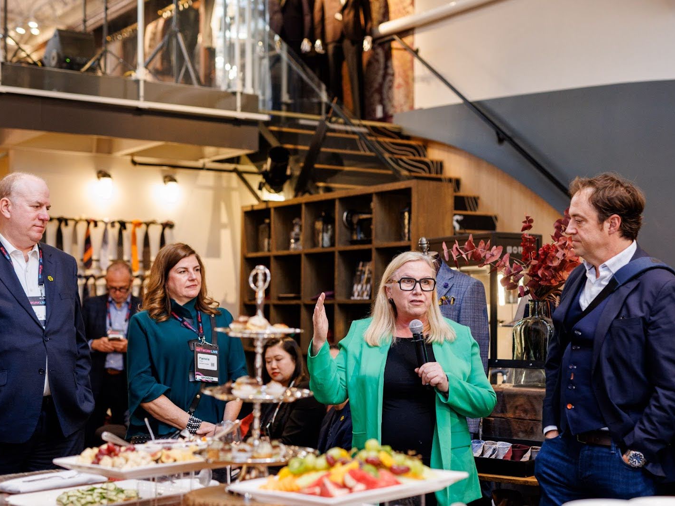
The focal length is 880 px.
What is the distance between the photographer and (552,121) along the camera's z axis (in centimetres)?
822

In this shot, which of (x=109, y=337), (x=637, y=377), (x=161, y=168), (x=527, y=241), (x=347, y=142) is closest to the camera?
(x=637, y=377)

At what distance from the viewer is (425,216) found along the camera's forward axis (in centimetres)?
662

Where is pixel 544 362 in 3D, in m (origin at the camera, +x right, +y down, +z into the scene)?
(0.93, 0.49, 3.93)

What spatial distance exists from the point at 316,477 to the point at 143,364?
171 centimetres

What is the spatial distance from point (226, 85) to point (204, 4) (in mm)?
782

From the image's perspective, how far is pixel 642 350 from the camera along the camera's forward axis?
2.71 meters

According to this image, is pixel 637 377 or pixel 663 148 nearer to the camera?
pixel 637 377

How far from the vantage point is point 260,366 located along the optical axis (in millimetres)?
2205

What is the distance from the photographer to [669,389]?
8.64ft

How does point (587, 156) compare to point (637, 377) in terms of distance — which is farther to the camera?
point (587, 156)

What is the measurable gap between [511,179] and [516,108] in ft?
2.34

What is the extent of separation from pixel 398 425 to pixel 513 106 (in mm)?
6339

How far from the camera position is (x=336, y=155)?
794cm

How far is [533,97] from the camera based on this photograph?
27.8 feet

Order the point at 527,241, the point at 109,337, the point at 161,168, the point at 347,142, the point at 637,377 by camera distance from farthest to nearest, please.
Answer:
the point at 161,168 → the point at 347,142 → the point at 109,337 → the point at 527,241 → the point at 637,377

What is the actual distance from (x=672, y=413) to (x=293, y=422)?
2.46 meters

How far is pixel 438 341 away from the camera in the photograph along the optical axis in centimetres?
300

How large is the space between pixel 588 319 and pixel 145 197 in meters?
7.08

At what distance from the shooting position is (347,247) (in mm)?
7410

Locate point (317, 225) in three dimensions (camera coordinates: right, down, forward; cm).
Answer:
(-18, -25, 793)

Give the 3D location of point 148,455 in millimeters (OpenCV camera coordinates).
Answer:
(-504, 541, 2358)

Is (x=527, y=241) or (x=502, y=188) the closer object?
(x=527, y=241)
